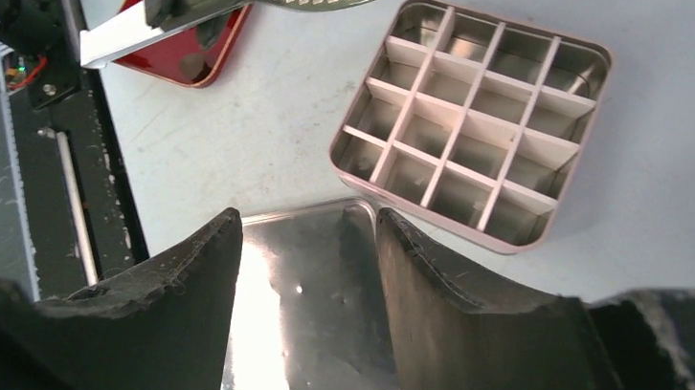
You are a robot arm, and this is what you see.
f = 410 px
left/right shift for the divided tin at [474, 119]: right: 139 millimetres
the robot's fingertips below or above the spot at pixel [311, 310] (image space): above
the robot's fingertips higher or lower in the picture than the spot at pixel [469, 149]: lower
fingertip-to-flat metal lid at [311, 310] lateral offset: right: 3 millimetres
